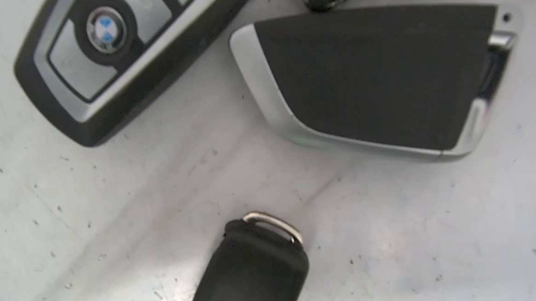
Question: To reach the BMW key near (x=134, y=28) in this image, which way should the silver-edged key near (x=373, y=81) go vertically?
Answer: Up

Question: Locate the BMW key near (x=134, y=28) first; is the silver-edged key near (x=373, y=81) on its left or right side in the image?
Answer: Right

